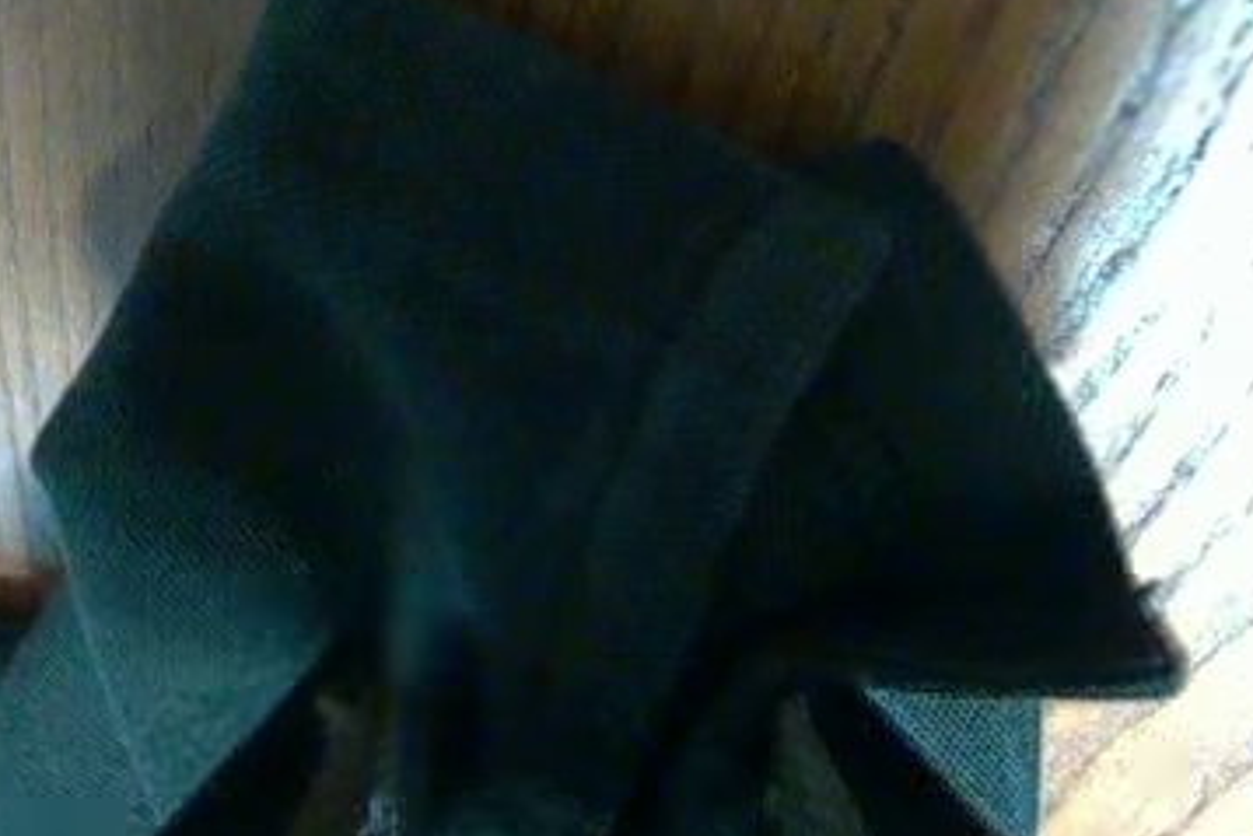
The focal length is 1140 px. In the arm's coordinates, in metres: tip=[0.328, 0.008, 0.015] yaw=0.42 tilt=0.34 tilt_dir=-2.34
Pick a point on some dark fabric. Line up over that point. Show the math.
Dark fabric: at (421, 383)
Spot straight below the gripper: (652, 496)
Offset right in the picture ≈ -0.017 m
Offset up in the picture ≈ 0.022 m
Picture right, in the arm's axes = (cos(yaw), sin(yaw)) = (cos(0.42), sin(0.42)) = (0.913, 0.408)
Picture up, in the arm's axes = (-sin(yaw), cos(yaw)) = (-0.408, 0.913)
Move = offset right × picture right + offset up × picture up = -0.017 × (0.913, 0.408) + 0.022 × (-0.408, 0.913) = (-0.024, 0.013) m
Goal = tip + move = (0.328, 0.008) + (-0.024, 0.013) = (0.304, 0.021) m
Length of the move = √((-0.024)² + 0.013²) = 0.027 m
Lined up before the move (within 0.02 m)? 0.027 ≥ 0.02, so no
